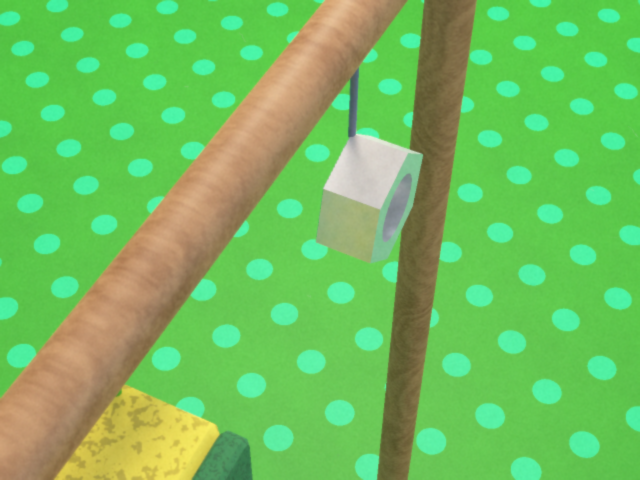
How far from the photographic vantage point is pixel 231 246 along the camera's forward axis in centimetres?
84.3

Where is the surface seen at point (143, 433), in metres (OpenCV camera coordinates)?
(-0.035, 0.038, 0.220)

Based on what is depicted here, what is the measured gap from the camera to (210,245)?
22.3cm

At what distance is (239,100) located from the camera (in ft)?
3.10

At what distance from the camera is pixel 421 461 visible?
0.73 meters

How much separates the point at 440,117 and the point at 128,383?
1.464 feet

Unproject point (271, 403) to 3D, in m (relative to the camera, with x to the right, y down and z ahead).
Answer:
(-0.033, 0.111, 0.755)

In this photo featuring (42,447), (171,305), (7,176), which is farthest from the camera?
(7,176)

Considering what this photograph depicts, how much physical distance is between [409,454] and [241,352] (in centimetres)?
24.3

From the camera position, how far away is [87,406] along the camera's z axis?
199 mm

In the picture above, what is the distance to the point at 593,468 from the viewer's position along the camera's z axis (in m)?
0.73

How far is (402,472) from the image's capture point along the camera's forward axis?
572 mm

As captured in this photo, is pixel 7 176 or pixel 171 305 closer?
pixel 171 305

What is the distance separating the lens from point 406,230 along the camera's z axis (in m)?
0.43

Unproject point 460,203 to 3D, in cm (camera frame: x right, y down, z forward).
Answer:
(11.0, -2.9, 87.2)

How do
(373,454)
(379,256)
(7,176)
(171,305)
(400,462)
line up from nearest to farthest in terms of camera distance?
(171,305) < (379,256) < (400,462) < (373,454) < (7,176)

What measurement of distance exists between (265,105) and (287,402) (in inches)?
20.94

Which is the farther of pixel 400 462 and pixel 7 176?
pixel 7 176

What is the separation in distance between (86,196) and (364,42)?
0.64 metres

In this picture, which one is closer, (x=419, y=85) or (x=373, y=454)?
(x=419, y=85)

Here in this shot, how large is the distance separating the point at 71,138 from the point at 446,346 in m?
0.36

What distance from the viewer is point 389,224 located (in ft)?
1.06

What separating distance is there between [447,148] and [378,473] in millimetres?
247
